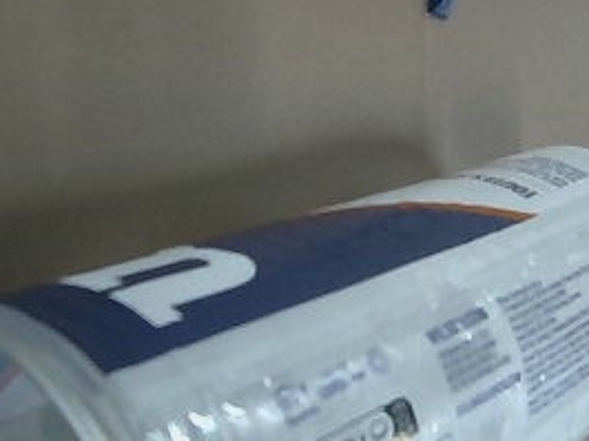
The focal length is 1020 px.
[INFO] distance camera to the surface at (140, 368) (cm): 13.3
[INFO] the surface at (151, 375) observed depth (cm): 13.3
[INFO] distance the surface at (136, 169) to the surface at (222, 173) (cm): 2.6
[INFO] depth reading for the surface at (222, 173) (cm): 23.3
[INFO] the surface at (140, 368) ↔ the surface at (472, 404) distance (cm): 6.7
